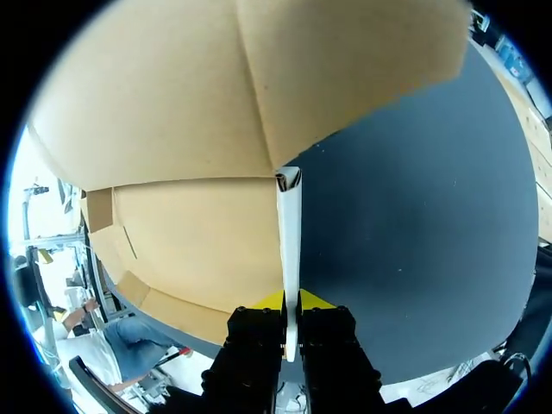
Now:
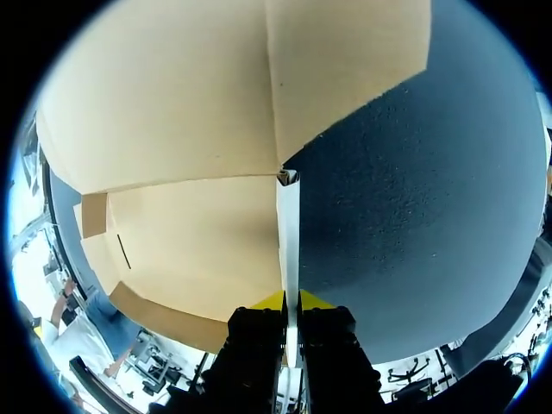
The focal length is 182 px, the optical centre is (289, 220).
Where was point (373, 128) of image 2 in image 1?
[333, 190]
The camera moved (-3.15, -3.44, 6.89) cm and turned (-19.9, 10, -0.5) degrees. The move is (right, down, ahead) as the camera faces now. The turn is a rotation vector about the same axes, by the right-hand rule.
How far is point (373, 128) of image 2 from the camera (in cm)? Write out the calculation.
Same point in image 1: (333, 190)
Lens distortion: too large to triangulate
Depth ≈ 8.2 cm
